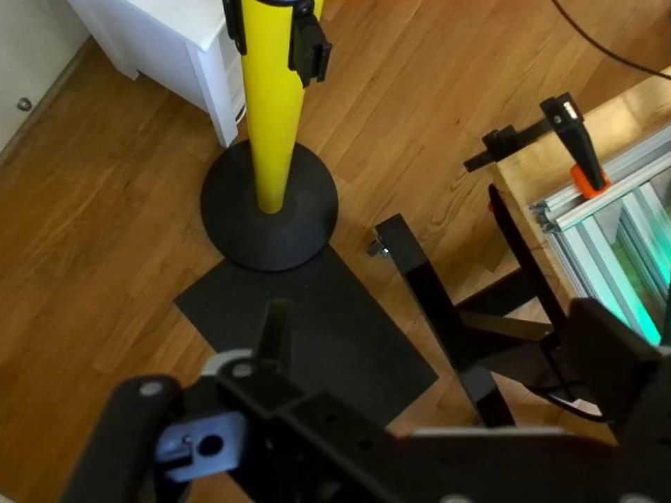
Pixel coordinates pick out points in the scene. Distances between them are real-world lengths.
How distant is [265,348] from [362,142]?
1291mm

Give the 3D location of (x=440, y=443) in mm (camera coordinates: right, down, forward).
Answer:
(19, 35, 93)

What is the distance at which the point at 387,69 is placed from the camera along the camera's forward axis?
1.389m

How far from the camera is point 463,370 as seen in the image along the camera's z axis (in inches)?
49.50

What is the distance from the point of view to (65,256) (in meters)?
1.269

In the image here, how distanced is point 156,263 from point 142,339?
19.4 cm

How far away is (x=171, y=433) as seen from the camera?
0.330 feet

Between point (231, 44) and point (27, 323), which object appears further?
point (27, 323)

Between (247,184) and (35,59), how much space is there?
21.67 inches

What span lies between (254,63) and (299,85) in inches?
2.62

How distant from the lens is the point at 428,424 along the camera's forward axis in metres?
1.371

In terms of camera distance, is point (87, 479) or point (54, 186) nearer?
point (87, 479)

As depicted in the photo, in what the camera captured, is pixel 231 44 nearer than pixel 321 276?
Yes

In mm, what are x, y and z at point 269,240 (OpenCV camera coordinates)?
(-167, -27, 1293)

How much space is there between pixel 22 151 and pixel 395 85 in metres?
0.969

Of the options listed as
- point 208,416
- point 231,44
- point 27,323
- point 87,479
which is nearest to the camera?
point 87,479

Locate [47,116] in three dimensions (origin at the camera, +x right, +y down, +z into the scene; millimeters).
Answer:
(-724, -340, 1288)

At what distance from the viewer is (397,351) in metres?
1.371

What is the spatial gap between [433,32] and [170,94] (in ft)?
2.381

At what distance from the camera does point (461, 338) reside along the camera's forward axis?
1.240 metres

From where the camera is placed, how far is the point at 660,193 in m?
0.533

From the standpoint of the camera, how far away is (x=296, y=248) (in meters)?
1.310

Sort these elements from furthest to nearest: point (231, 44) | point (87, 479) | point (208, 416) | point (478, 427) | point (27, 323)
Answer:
1. point (478, 427)
2. point (27, 323)
3. point (231, 44)
4. point (208, 416)
5. point (87, 479)
